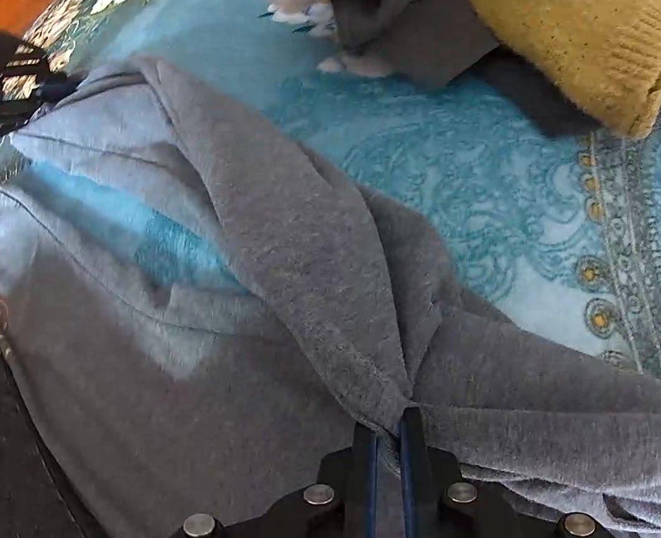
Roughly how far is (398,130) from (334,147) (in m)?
0.042

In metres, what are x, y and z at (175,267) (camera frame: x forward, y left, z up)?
(0.233, 0.100, 0.003)

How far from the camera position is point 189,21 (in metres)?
0.324

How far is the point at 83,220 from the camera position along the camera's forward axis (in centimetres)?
27.8

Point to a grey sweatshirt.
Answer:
(284,241)

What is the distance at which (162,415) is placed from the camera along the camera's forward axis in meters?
0.208

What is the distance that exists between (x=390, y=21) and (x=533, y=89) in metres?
0.100

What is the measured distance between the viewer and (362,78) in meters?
0.246

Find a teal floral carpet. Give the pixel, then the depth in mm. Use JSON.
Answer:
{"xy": [508, 185], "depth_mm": 203}

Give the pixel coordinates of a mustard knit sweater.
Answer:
(600, 23)

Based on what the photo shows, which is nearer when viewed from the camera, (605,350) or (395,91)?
(605,350)

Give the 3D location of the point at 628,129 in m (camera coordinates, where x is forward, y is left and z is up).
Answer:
(0.145, -0.151, 0.081)

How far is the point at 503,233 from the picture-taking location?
7.75 inches

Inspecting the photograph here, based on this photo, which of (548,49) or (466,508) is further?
(548,49)

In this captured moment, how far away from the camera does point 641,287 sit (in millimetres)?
169

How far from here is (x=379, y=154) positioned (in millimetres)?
228

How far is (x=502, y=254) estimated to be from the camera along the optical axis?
194 mm

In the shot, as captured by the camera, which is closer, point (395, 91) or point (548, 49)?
point (548, 49)

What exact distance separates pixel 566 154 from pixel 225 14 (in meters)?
0.333

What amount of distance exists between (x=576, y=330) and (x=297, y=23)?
0.314m
